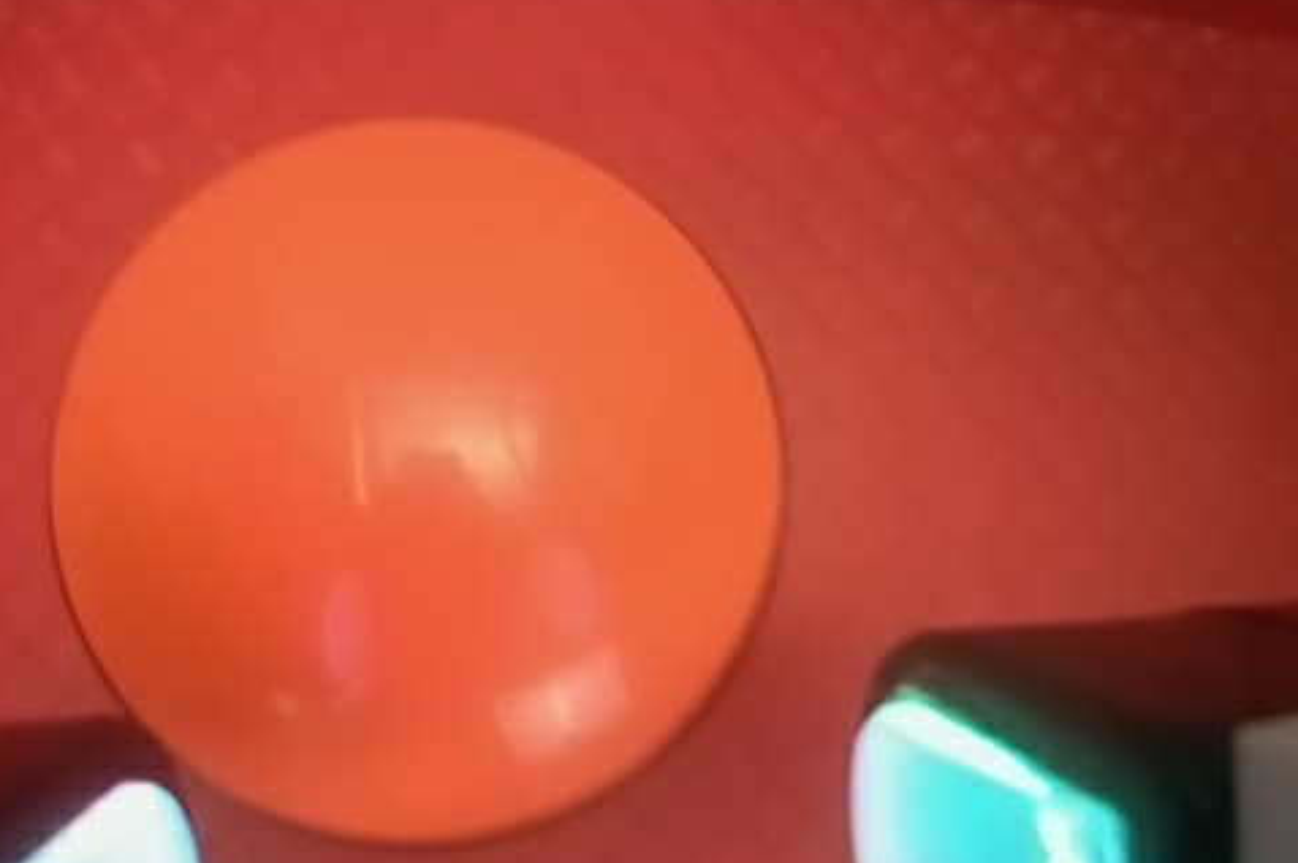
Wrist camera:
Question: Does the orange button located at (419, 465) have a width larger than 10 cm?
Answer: nope

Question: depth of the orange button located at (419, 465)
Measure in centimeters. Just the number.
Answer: 8.5

